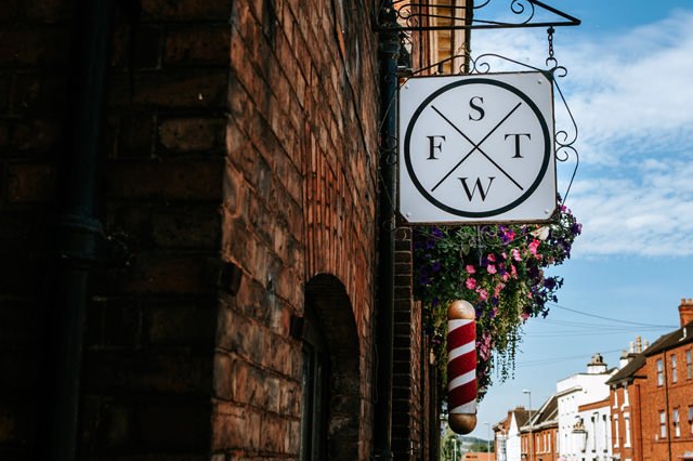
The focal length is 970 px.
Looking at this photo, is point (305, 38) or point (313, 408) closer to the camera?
point (305, 38)

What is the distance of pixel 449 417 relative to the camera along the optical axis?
9064 millimetres

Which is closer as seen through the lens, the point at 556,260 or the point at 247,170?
the point at 247,170

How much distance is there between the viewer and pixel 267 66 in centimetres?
264

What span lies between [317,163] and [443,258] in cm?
525

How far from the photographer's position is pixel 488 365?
13.7 meters

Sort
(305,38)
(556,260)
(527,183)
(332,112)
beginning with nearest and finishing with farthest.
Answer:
(305,38)
(332,112)
(527,183)
(556,260)

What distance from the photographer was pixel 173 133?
220 cm

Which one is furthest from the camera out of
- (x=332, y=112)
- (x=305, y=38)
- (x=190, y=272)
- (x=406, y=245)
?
(x=406, y=245)

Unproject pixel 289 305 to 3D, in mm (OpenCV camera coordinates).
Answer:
(-168, 222, 2885)

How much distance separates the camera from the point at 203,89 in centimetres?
221

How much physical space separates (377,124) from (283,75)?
10.3 feet

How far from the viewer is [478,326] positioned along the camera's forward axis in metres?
10.4

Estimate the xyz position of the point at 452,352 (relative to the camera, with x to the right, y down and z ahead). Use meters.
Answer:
(0.94, 1.08, 8.71)

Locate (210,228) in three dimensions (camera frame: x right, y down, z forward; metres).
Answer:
(-0.30, 0.00, 2.15)

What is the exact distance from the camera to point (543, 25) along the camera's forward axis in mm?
4996

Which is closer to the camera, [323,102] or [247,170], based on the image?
[247,170]

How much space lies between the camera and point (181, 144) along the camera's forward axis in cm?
219

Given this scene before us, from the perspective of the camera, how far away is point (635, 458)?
55505 millimetres

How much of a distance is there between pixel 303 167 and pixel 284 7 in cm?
53

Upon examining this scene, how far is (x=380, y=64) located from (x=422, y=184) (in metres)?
0.90

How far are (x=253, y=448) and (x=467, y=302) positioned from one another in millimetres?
6373

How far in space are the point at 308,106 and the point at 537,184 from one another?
253 centimetres
